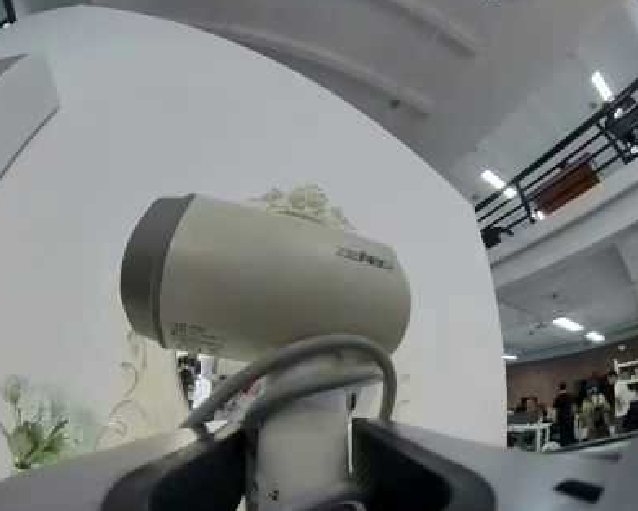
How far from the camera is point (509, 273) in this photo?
2.46 metres

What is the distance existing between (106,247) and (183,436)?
1.871 ft

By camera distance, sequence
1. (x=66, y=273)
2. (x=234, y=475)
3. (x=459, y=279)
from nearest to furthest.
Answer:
(x=234, y=475), (x=66, y=273), (x=459, y=279)

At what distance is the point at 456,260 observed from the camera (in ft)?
2.96

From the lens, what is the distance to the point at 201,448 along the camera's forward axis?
59 mm

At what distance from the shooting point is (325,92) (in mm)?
1186

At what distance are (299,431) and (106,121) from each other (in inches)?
40.23

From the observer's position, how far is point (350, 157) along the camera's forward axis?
91.7 centimetres

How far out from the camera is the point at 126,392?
12.33 inches

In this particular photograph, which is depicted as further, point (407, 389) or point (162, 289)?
point (407, 389)

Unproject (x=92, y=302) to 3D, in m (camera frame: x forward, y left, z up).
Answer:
(0.370, 0.455, -0.080)

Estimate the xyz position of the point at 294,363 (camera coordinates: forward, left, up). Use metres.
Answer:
(0.091, 0.009, -0.043)

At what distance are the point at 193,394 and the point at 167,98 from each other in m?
0.98

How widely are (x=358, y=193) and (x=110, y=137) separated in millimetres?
811

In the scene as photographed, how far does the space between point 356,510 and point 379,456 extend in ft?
0.10

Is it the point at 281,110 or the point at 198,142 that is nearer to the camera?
the point at 198,142

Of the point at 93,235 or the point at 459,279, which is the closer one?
the point at 93,235

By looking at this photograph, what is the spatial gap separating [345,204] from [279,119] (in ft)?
1.43

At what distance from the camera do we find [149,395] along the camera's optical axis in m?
0.33

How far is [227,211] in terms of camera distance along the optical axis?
10.3 centimetres

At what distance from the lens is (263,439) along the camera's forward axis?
79mm

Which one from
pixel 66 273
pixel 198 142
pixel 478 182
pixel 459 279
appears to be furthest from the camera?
pixel 478 182

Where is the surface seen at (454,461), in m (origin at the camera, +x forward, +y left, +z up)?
(0.053, -0.042, -0.059)
